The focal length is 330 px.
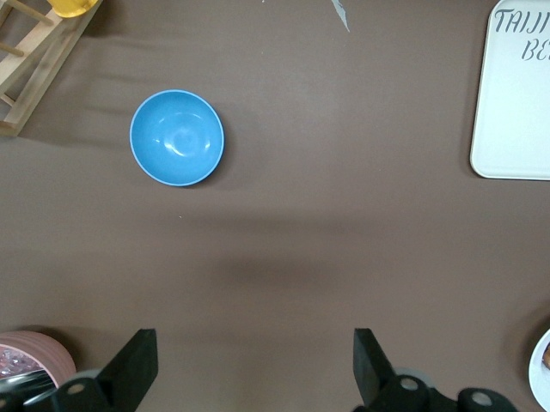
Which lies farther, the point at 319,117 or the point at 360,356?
the point at 319,117

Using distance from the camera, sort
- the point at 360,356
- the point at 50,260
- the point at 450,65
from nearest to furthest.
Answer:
the point at 360,356 → the point at 450,65 → the point at 50,260

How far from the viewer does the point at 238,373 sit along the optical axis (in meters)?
0.593

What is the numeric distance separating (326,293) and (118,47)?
51.0 cm

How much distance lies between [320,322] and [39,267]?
48.7 centimetres

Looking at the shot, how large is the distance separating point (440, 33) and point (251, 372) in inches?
24.99

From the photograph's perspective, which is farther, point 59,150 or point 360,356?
point 59,150

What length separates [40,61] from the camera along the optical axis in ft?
1.598

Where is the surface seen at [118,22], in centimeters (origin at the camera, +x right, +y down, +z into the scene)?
(-23.9, -28.1, 49.3)

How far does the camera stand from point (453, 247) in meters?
0.551

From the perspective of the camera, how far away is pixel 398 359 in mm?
586

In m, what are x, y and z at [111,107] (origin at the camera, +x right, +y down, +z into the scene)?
(-0.259, -0.159, 0.514)

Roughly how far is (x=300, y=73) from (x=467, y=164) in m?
0.301

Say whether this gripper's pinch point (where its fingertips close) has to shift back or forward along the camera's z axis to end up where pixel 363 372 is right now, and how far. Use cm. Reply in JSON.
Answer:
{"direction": "back", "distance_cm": 3.2}

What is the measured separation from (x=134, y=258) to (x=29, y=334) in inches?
8.14

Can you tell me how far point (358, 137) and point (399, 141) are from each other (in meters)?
0.064

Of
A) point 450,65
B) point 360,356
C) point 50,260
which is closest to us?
point 360,356

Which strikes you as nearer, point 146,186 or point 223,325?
point 146,186

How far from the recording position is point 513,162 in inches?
20.65

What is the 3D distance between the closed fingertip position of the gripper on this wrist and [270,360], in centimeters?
47.1

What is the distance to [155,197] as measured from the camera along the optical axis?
0.539 metres

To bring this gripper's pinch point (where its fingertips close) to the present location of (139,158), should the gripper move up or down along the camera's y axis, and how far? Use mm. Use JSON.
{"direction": "up", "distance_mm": 137}

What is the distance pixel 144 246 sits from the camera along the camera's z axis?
1.815 feet

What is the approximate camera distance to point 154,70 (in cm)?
50.5

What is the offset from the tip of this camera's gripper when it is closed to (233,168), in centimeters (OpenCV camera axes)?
(-6.0, -12.8, 36.6)

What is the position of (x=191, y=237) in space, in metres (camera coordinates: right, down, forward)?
(-0.143, 0.045, 0.550)

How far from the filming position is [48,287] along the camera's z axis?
56.7cm
